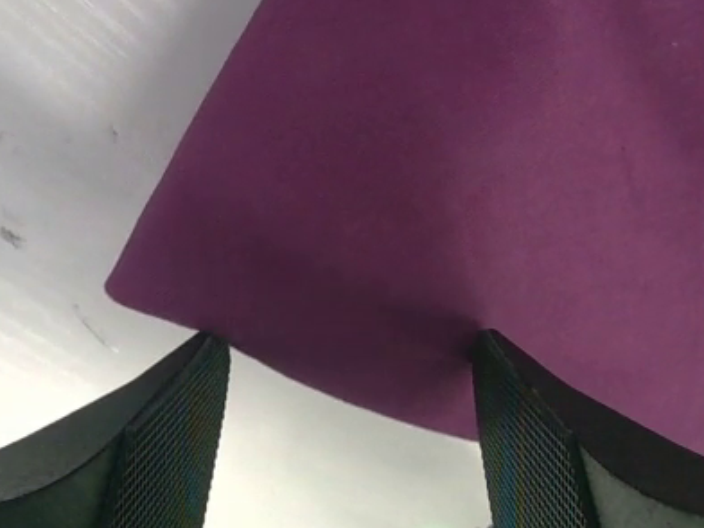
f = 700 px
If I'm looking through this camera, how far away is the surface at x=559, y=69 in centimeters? Approx. 15.3 cm.
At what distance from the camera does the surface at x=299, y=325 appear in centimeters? Approx. 15.2 cm.
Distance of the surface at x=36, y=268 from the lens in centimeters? Approx. 17.2 cm.
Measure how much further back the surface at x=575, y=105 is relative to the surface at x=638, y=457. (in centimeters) Approx. 7.5 cm.
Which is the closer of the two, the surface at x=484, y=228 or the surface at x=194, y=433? The surface at x=194, y=433.
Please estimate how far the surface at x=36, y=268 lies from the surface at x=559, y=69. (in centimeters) Approx. 13.2 cm.
